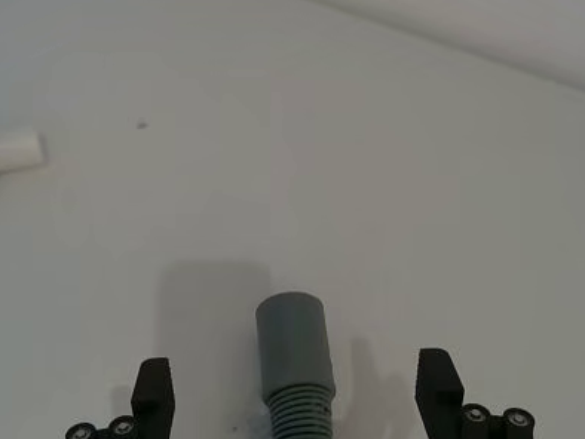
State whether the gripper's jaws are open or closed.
They are open.
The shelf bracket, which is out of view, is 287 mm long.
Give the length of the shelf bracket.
The shelf bracket is 287 mm long.
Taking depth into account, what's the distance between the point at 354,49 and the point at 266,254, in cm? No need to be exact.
around 14 centimetres
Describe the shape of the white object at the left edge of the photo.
It looks like a cylinder or rod with a blunt end.
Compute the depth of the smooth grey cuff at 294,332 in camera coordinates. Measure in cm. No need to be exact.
around 20 centimetres
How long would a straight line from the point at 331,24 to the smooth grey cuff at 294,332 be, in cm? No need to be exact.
around 22 centimetres
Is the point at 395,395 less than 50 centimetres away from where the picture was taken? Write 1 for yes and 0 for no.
1
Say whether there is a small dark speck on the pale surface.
Yes, there is.
